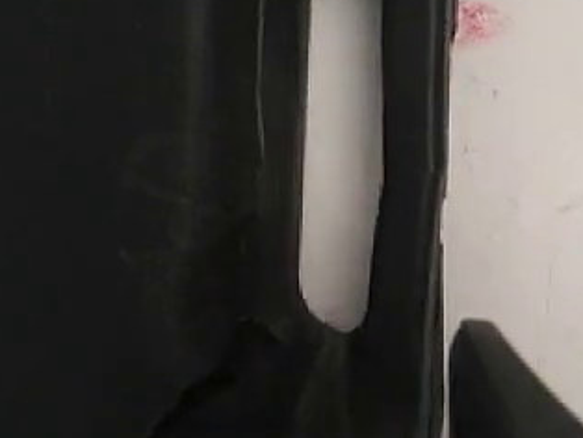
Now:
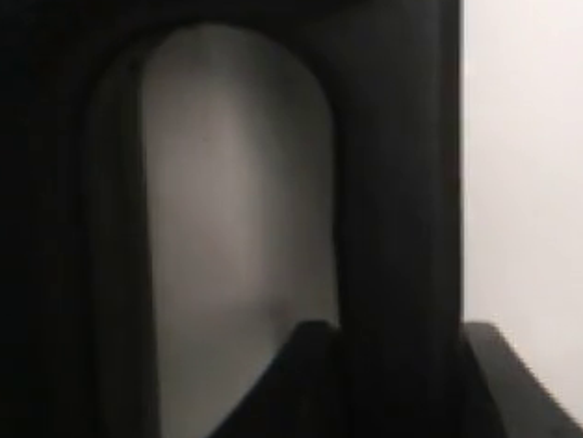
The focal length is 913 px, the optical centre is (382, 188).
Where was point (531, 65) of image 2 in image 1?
out of view
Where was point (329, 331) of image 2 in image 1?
moved
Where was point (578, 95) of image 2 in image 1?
out of view
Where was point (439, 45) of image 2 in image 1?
moved
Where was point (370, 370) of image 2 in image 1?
on the gripper
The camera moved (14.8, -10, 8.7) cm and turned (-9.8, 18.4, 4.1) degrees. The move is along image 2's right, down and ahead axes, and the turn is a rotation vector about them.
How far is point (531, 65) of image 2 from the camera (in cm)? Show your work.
In image 1: out of view, so can't triangulate
Depth by eye ≈ 13.4 cm
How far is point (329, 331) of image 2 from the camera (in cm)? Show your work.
In image 1: it moved, so can't triangulate
Depth by eye ≈ 11.1 cm
